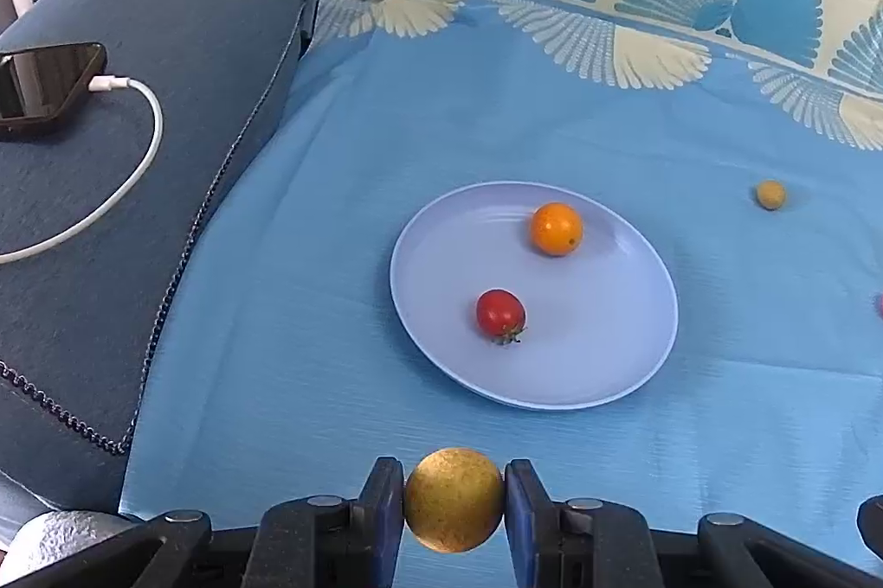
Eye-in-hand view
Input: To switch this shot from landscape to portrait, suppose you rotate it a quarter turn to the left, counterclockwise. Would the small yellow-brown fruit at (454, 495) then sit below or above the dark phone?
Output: above
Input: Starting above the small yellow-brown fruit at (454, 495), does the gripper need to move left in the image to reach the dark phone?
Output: yes
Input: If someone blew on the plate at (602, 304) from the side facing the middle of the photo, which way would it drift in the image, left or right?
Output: right
